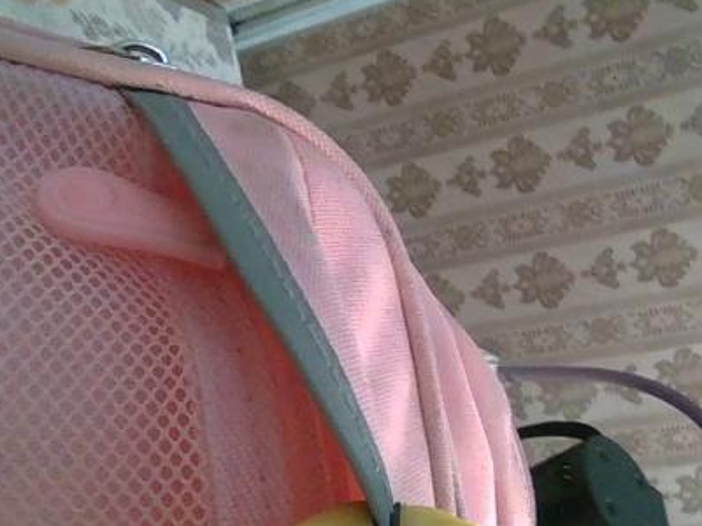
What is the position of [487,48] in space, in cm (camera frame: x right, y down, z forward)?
(16.1, -25.3, 81.2)

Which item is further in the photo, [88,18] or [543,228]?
[543,228]

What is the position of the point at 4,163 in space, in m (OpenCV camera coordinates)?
(-0.051, -0.015, 0.103)

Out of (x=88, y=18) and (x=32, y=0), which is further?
(x=88, y=18)

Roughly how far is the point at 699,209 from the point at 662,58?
172mm

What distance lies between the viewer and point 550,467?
11.76 inches

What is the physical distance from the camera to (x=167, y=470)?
0.106 m

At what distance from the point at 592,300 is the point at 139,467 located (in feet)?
2.509

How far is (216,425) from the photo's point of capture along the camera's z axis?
0.362 feet

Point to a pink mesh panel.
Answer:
(0,430)

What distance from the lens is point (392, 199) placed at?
34.12 inches

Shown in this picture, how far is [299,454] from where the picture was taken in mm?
113

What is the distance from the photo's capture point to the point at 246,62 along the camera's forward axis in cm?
91.4

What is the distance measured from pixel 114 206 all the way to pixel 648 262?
768 millimetres

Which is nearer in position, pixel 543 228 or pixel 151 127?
pixel 151 127

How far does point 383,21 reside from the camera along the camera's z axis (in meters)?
0.850

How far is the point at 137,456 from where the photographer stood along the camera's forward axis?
10.4cm

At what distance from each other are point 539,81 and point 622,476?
590 mm
